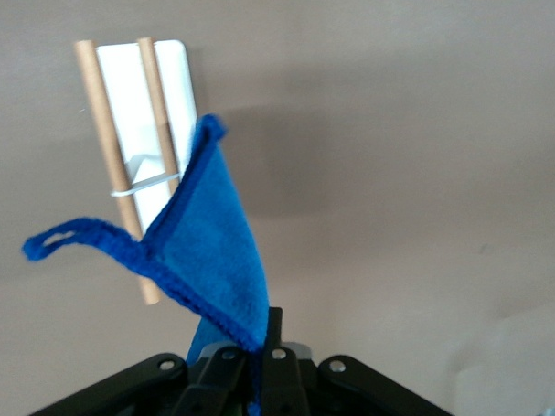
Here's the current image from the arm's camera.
(1) Does pixel column 24, row 129 fall at a range of less than 300mm from the camera? True or false?
Solution: False.
(2) Pixel column 109, row 379 — depth?
Solution: Roughly 105mm.
(3) How far away from the viewer does pixel column 409, row 291 sit?
Solution: Roughly 605mm.
(4) What's the camera's distance to pixel column 8, row 16?
Solution: Roughly 355mm.
